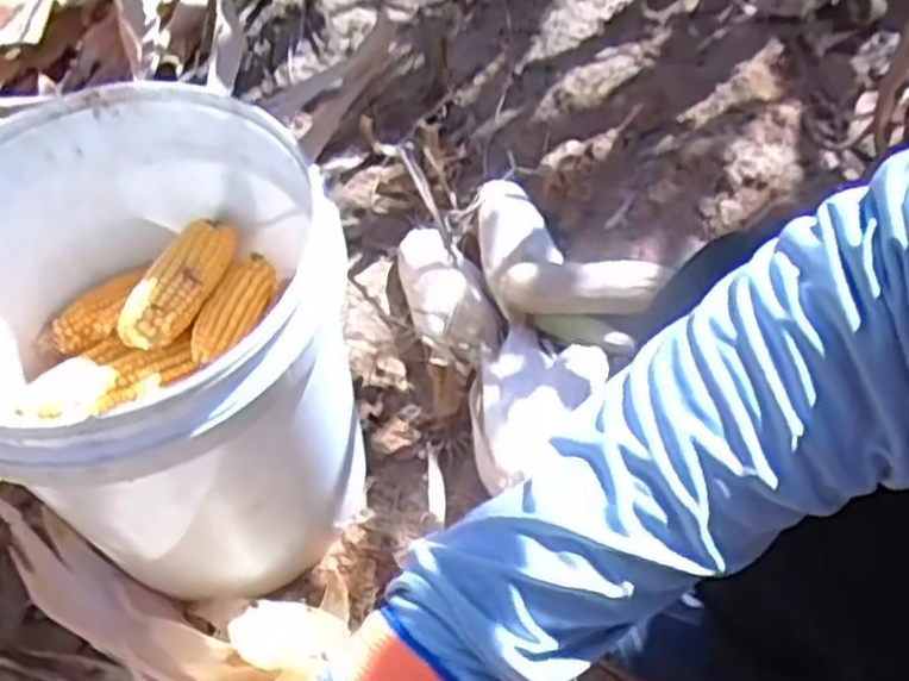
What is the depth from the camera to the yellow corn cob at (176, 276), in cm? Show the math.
Opposite edges: (219, 223), (131, 347)
True span across the line of sight ≈ 11.7 cm
Apparent span = √((219 - 131)² + (347 - 223)²) = 152 px
Focal length ≈ 880 px
Depth = focal length · true span / apparent span = 880 · 11.7 / 152 = 67.7 cm
